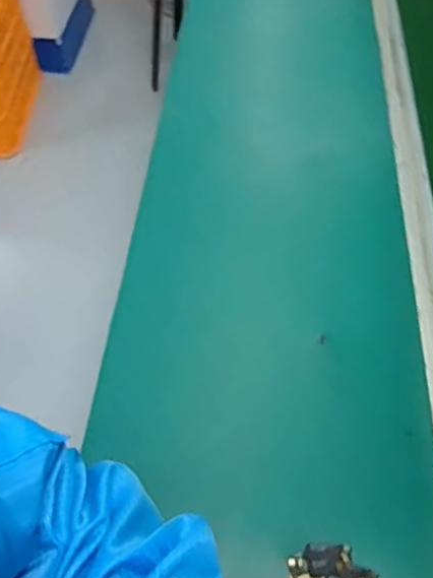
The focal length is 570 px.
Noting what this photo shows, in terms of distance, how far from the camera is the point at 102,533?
0.372 metres

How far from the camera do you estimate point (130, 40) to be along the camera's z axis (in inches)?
80.39

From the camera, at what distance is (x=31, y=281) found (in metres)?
1.935

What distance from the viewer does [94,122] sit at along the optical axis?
2061 millimetres

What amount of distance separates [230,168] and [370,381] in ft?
0.964

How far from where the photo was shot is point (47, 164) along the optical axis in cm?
181.7

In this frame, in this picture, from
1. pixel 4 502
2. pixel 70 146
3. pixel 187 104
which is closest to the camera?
pixel 4 502

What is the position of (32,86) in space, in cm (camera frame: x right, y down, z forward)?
(-56.6, -62.7, 184.1)

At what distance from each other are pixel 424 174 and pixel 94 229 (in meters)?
1.395

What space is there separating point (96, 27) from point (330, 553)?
6.649 ft

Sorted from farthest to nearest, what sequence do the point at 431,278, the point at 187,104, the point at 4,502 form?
the point at 187,104 > the point at 431,278 > the point at 4,502

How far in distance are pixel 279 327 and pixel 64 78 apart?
5.772 ft

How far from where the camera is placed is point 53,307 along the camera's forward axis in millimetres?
1935

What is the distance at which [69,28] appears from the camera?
1.936 meters

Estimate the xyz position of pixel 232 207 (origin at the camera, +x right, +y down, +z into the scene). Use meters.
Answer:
(0.018, -0.089, 0.630)

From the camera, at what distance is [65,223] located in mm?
1895

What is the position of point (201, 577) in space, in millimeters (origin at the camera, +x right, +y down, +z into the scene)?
(-9, 194, 386)

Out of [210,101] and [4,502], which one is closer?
[4,502]

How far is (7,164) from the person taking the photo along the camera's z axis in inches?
69.94

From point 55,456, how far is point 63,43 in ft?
6.102

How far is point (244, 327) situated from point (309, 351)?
0.231 ft

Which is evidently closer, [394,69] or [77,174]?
[394,69]

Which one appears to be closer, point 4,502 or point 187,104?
point 4,502
